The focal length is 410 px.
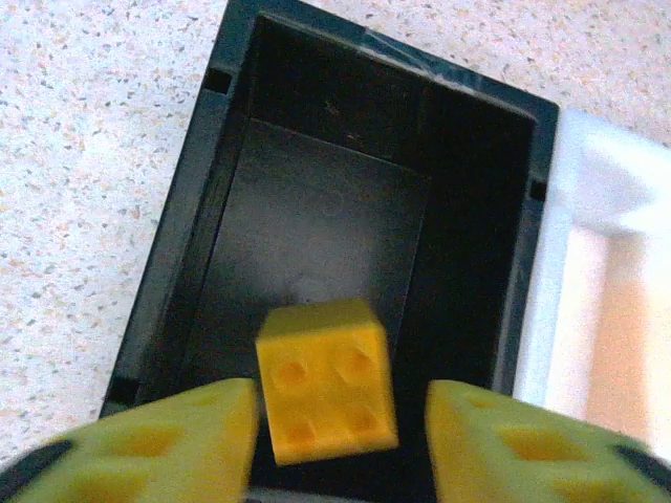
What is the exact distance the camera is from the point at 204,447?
6.2 cm

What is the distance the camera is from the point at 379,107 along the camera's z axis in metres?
0.160

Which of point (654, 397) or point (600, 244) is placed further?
point (600, 244)

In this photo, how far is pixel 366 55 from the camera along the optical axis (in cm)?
13.2

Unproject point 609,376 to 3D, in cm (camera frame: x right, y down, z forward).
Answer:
(14.9, 6.9, 22.0)

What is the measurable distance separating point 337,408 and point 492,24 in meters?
0.240

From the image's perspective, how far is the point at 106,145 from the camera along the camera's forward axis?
18.3 centimetres

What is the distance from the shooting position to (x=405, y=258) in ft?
0.685

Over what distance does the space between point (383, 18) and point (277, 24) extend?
0.122 meters

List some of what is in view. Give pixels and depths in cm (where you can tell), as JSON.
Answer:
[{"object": "yellow brick", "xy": [327, 393]}, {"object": "white bin", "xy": [613, 189], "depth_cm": 18.1}, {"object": "black bin", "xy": [316, 210], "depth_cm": 20.0}]

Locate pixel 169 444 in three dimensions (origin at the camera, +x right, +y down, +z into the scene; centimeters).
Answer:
(-2.9, 3.4, 7.1)

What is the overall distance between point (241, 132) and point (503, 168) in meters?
0.108

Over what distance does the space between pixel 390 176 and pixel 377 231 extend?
2.9 centimetres

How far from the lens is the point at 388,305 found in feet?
0.671

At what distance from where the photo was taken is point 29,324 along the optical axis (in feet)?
0.556

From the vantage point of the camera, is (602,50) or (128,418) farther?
(602,50)

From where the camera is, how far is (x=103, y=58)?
7.31 inches
